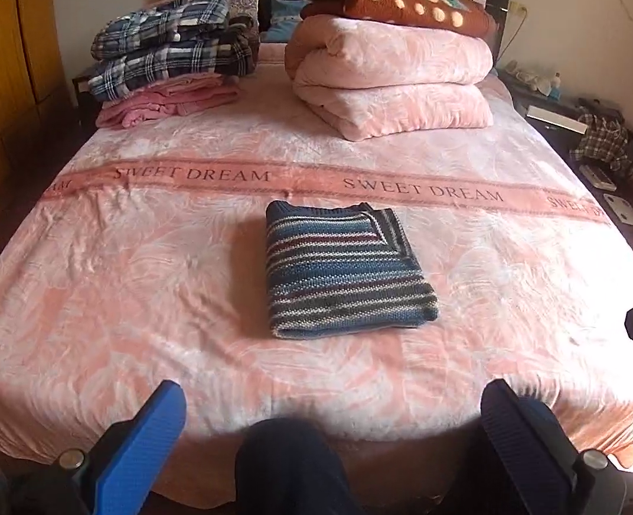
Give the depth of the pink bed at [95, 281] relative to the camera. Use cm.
58.9 centimetres.
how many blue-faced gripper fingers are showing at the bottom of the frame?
There are two gripper fingers showing.
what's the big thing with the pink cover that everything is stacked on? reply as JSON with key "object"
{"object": "bed"}
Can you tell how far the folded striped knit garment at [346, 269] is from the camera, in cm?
56.2 centimetres.
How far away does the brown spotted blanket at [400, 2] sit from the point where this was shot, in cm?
79.7 centimetres.
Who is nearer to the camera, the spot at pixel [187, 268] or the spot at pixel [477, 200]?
The spot at pixel [187, 268].
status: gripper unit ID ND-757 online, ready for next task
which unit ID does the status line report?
ND-757
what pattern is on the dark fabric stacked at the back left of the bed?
plaid checks
